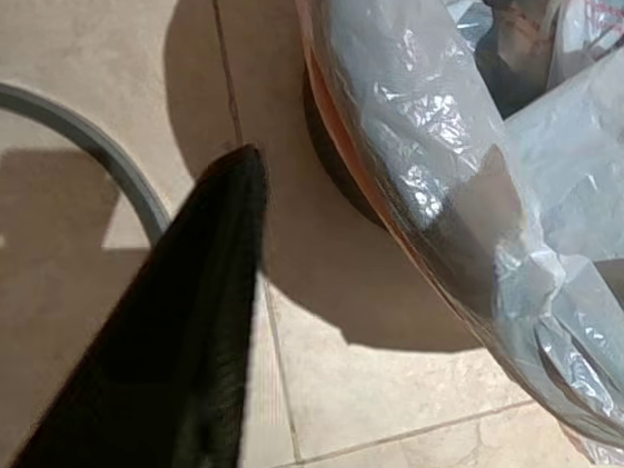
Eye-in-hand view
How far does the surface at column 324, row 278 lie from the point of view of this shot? 446mm
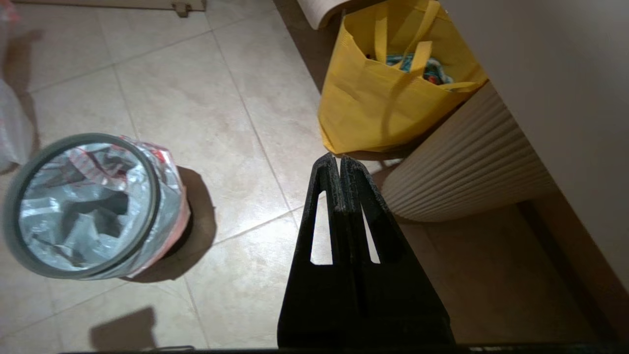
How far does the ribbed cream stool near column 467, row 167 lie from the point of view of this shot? 429mm
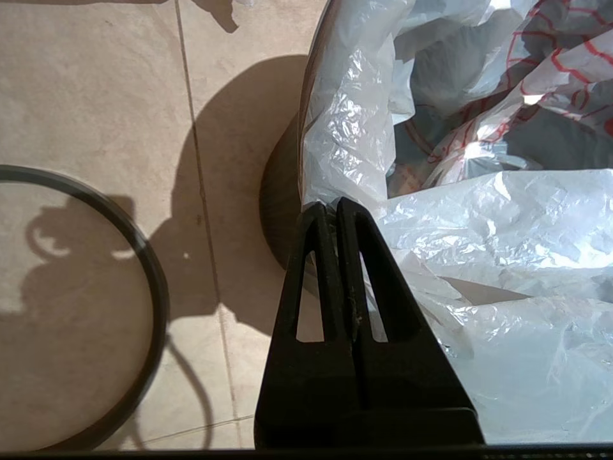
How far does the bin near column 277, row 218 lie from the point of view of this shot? 389mm
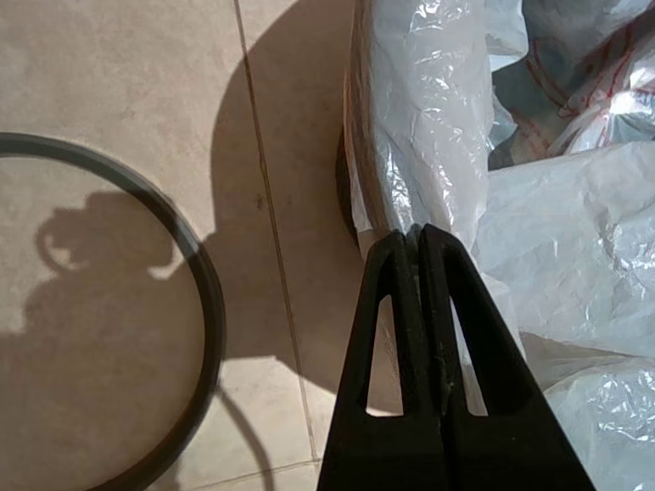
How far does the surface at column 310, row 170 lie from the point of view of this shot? 399mm
